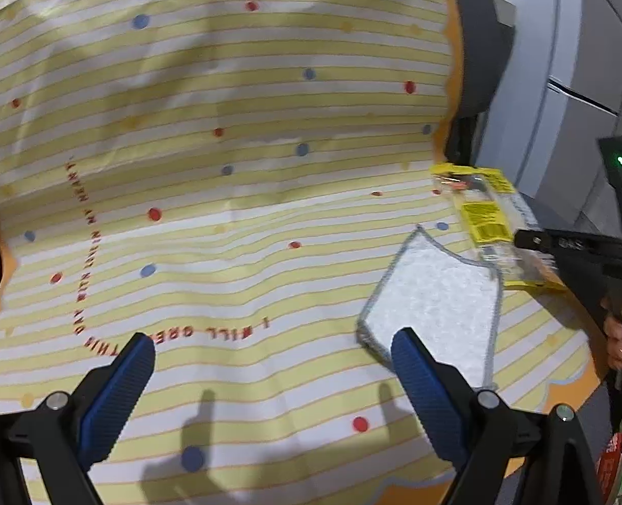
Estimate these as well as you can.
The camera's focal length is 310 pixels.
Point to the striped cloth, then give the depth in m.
<192, 122>, 0.253 m

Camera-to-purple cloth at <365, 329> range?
I don't see a purple cloth.

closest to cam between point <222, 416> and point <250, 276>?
Point <222, 416>

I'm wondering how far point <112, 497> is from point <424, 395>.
Approx. 0.169 m

